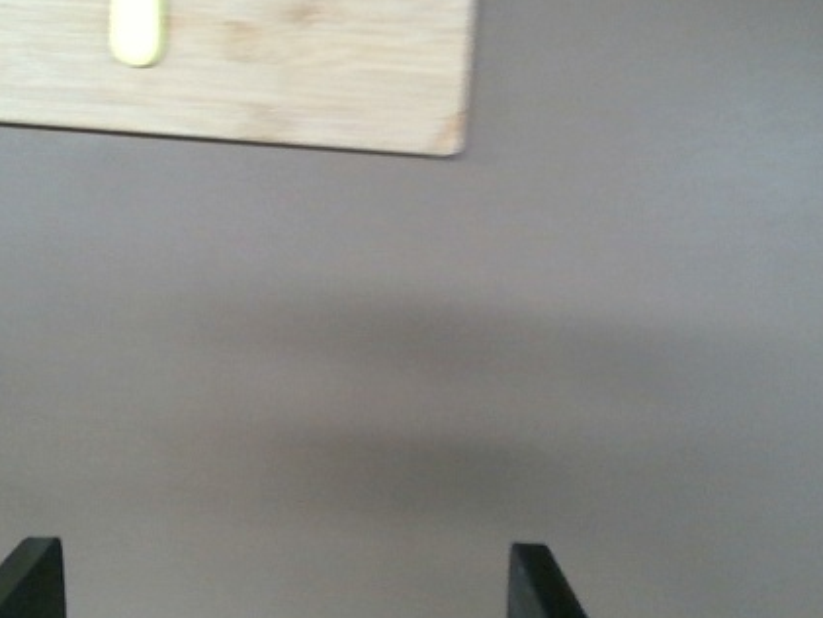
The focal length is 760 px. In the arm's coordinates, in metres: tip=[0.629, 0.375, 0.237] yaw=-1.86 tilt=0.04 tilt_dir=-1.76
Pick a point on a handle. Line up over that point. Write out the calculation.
Handle: pixel (137, 34)
Where the gripper would land: (300, 344)
Error right in the image ≈ -0.074 m
Error up in the image ≈ 0.156 m
Image right, in the arm's axes = (cos(yaw), sin(yaw)) = (cos(-1.86), sin(-1.86)) = (-0.285, -0.958)
Image up, in the arm's axes = (-sin(yaw), cos(yaw)) = (0.958, -0.285)
Move = error right × image right + error up × image up = -0.074 × (-0.285, -0.958) + 0.156 × (0.958, -0.285) = (0.171, 0.026) m
Goal = tip + move = (0.629, 0.375) + (0.171, 0.026) = (0.800, 0.401) m
Distance to move = √(0.171² + 0.026²) = 0.173 m
Lined up before moving (within 0.02 m)? 0.173 ≥ 0.02, so no
